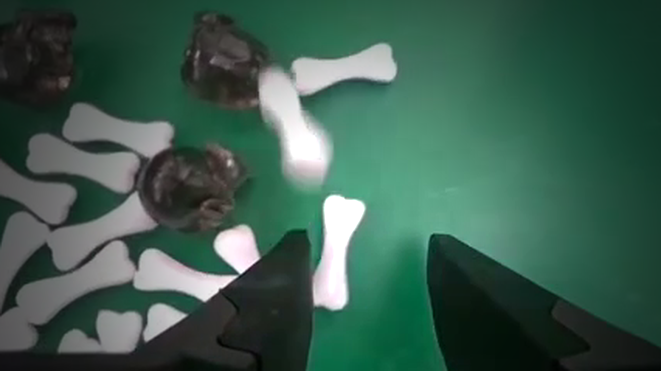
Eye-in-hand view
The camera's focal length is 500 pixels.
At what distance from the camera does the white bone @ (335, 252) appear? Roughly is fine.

0.12 m

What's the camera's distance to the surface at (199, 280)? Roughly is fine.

0.11 m

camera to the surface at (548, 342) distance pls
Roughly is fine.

0.06 m

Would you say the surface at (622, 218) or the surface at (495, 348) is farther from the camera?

the surface at (622, 218)

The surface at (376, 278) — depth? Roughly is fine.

0.12 m

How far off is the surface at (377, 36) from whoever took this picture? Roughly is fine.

0.13 m

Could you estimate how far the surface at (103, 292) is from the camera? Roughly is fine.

0.11 m

